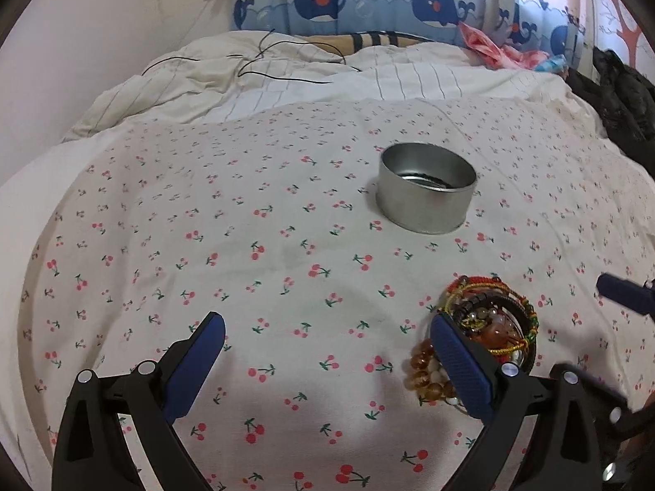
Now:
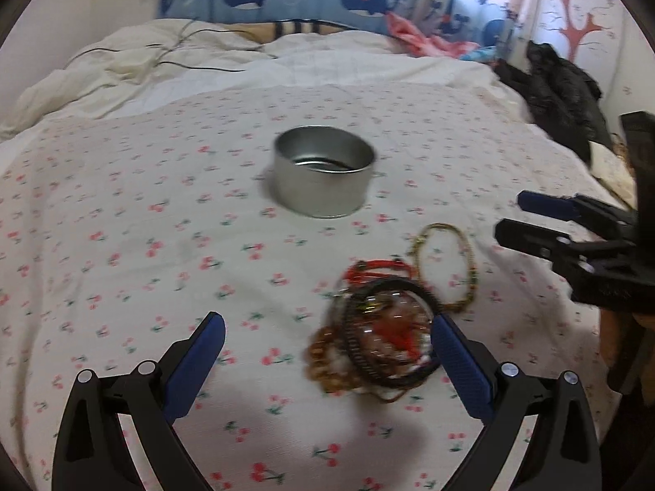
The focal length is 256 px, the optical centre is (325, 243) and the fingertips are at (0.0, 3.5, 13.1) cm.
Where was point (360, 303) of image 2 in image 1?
[463, 318]
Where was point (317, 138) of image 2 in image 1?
[420, 155]
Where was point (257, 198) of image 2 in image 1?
[363, 211]
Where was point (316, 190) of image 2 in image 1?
[422, 206]
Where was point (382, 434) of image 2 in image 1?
[466, 443]
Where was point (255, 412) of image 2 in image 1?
[351, 416]
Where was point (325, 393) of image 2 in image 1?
[422, 402]
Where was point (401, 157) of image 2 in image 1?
[494, 176]
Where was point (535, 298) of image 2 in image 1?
[609, 322]
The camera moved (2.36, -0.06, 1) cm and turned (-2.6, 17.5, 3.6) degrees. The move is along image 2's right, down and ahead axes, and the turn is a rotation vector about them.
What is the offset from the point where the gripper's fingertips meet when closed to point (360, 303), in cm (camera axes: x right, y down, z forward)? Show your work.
Match in image 1: (463, 318)
Lens distortion: too large to triangulate
Depth by eye ≈ 15.1 cm
Right of the camera = (x − centre x) × depth ÷ focal length = (360 − 325) × 15.1 ÷ 256 = 2.1 cm
Down from the camera = (y − centre y) × depth ÷ focal length = (303 − 243) × 15.1 ÷ 256 = 3.5 cm
Offset = (right, down, depth) − fingertips = (2.1, 3.5, 15.1) − (0.0, 3.5, 13.1) = (2.1, 0.0, 2.0) cm
Would closing now pinch that exact spot? no
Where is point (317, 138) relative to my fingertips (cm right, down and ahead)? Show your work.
Match in image 1: (420, 155)
Lens distortion: too large to triangulate
Depth by eye ≈ 26.6 cm
Right of the camera ≈ -0.9 cm
Down from the camera ≈ -11.6 cm
Offset = (right, down, depth) − fingertips = (-0.9, -11.6, 26.6) − (0.0, 3.5, 13.1) = (-0.9, -15.1, 13.5) cm
Would closing now pinch that exact spot? no
